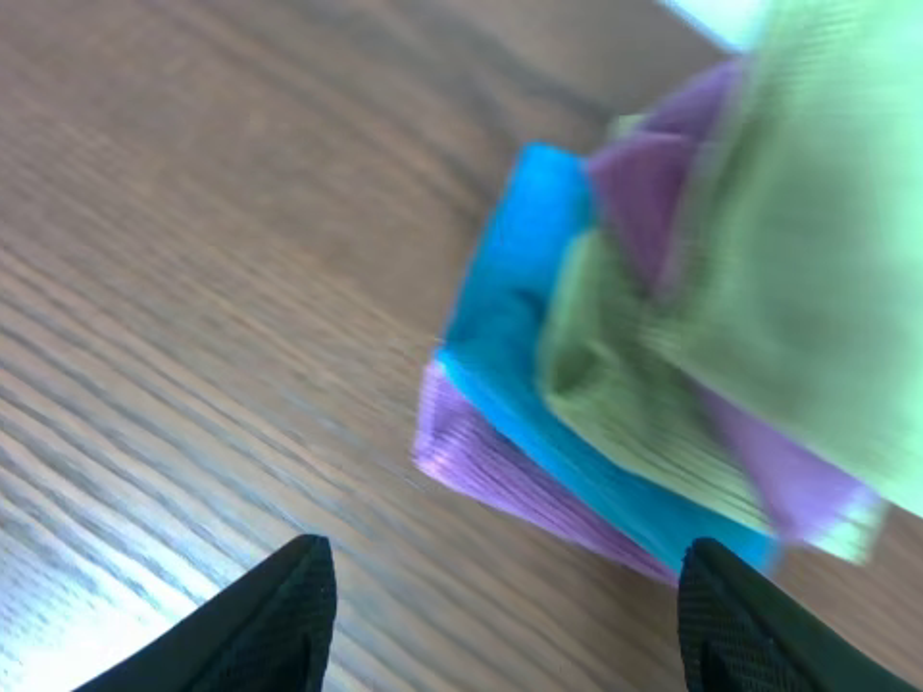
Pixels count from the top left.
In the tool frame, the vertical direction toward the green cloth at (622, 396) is down.
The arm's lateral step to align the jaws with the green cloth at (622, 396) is 3.6 cm to the right.
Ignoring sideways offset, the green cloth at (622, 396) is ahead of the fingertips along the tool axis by 8.6 cm.
